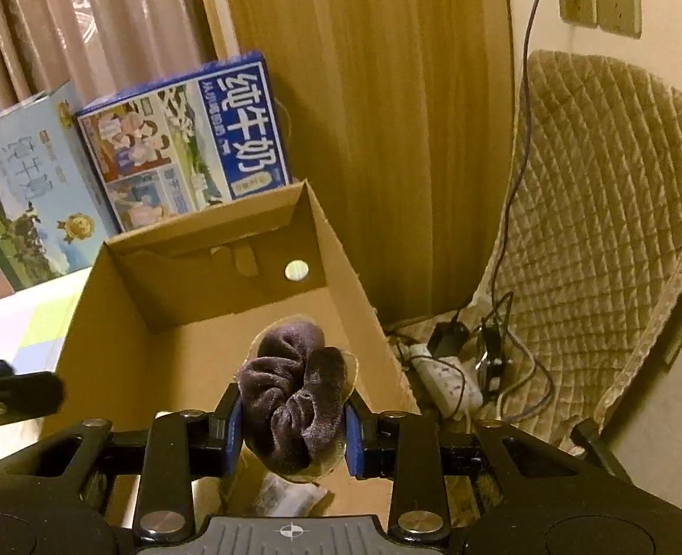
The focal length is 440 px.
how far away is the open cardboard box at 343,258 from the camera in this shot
0.315m.
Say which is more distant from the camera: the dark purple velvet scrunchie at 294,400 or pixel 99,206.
Pixel 99,206.
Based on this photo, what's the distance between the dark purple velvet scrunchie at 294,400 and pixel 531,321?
0.758m.
